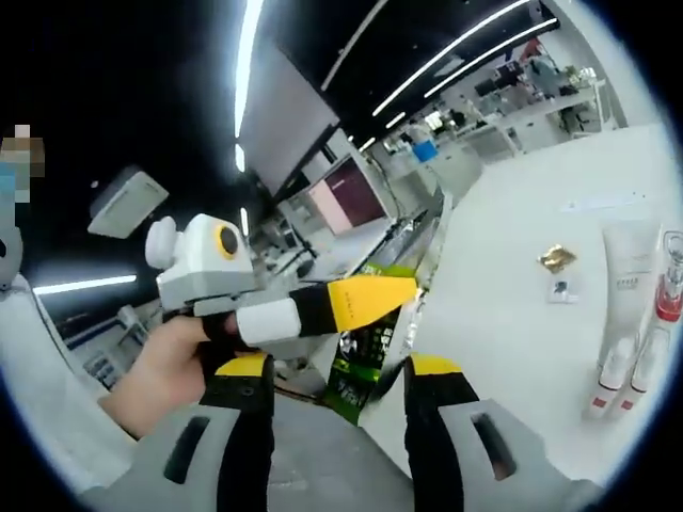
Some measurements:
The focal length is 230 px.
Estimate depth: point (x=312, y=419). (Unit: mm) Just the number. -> 340
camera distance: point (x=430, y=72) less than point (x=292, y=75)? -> no
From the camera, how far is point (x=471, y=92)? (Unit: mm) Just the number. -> 3288
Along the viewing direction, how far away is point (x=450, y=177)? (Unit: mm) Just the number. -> 2395
